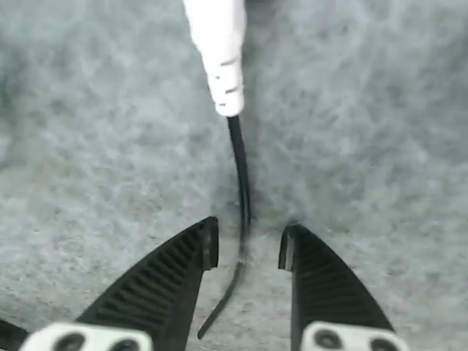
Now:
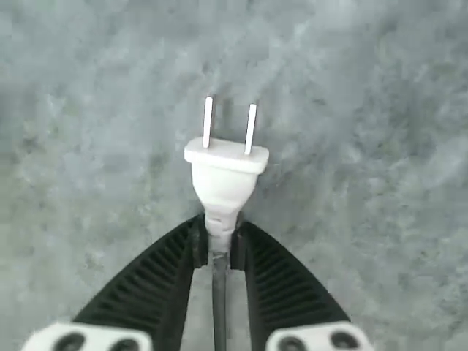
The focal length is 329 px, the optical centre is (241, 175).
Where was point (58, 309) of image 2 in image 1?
[82, 267]
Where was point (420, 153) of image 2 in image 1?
out of view
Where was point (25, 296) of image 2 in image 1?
[49, 252]
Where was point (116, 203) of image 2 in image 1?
[149, 175]
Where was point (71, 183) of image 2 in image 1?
[101, 151]
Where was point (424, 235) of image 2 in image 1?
out of view
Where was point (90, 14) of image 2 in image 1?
out of view
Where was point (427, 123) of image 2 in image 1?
out of view
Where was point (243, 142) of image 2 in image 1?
moved
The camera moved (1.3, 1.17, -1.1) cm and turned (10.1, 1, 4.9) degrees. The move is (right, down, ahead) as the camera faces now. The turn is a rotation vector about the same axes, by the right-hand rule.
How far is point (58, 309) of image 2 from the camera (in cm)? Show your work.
In image 1: (82, 267)
Lens distortion: small
With the camera's turn undone = (82, 267) rotated by (-10.1, -1, -4.9) degrees = (75, 350)
Disparity in y = 350 − 309 = 41 px
Pixels from centre = 350 − 175 = 175 px
Depth = (focal length × move down − pixels from centre × move ahead) / disparity = (329 × 1.17 − 175 × (-1.1)) / 41 = (384.93 − (-192.5)) / 41 = 577.43 / 41 = 14.1 cm
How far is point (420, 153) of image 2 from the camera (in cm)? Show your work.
In image 1: out of view, so can't triangulate
Depth ≈ 10.5 cm
